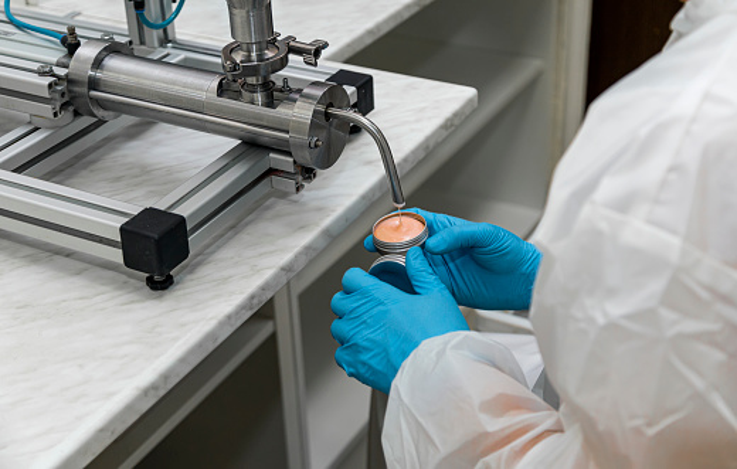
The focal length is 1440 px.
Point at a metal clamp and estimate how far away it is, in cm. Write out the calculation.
Location: (255, 67)
Edge pixels: (223, 64), (288, 58)
Apparent size = √((288 − 223)² + (64 − 58)²) = 65 px
Real size ≈ 6.8 cm
Depth = focal length × real size ÷ apparent size = 1440 × 6.8 ÷ 65 = 150.6 cm
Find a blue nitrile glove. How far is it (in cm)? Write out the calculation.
Location: (479, 262)
Edge pixels: (369, 237), (532, 288)
Apparent size = √((532 − 369)² + (288 − 237)²) = 171 px
Real size ≈ 19.4 cm
Depth = focal length × real size ÷ apparent size = 1440 × 19.4 ÷ 171 = 163.4 cm
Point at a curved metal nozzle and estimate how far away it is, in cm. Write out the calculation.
Location: (379, 143)
Edge pixels: (347, 109), (404, 204)
Apparent size = √((404 − 347)² + (204 − 109)²) = 111 px
Real size ≈ 11.5 cm
Depth = focal length × real size ÷ apparent size = 1440 × 11.5 ÷ 111 = 149.2 cm
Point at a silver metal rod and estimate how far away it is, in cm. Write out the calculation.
Location: (192, 119)
Edge pixels: (89, 97), (288, 142)
Apparent size = √((288 − 89)² + (142 − 97)²) = 204 px
Real size ≈ 22.0 cm
Depth = focal length × real size ÷ apparent size = 1440 × 22.0 ÷ 204 = 155.3 cm
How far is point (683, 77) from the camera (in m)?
1.155
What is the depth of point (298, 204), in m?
1.583
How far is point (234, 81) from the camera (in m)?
1.541
